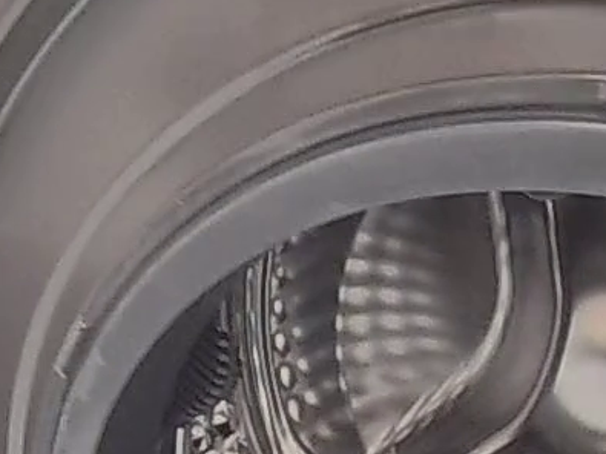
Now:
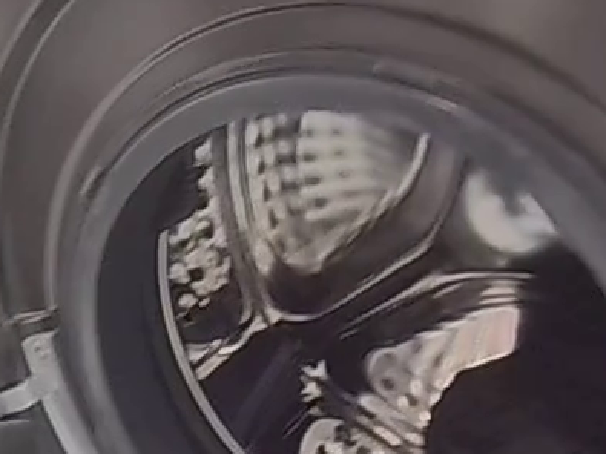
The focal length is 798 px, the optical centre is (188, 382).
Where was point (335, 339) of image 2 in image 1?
out of view
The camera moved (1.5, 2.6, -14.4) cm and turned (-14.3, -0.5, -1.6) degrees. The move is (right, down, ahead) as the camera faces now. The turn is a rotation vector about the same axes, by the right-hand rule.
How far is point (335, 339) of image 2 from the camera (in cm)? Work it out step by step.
In image 1: out of view, so can't triangulate
Estimated depth ≈ 69.1 cm
